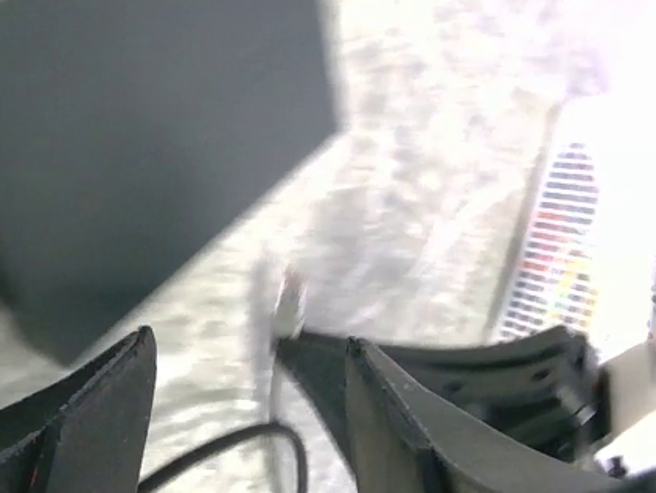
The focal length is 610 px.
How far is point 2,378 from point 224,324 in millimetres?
108

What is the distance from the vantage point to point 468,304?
57.6 cm

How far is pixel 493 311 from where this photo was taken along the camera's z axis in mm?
646

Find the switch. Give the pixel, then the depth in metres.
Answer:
[104,115], 0.168 metres

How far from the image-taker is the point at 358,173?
348mm

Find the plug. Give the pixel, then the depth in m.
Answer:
(288, 305), 0.268 m

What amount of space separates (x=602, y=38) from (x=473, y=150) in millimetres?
330

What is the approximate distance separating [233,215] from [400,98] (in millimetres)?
178

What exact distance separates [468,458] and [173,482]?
0.753 feet

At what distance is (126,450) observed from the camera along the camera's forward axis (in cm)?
11.8

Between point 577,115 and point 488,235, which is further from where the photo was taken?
point 577,115

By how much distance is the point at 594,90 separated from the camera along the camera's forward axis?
2.562 ft

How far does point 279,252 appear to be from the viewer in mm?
301

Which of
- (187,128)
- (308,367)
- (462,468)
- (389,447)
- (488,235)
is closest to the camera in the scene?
(462,468)

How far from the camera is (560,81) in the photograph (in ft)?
2.121

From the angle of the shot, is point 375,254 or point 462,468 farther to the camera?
point 375,254

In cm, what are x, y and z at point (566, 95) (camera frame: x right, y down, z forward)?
(25.4, -16.1, 68.3)

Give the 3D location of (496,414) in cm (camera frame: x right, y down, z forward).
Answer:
(6.2, 6.2, 22.9)

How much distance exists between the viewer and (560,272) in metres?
0.608
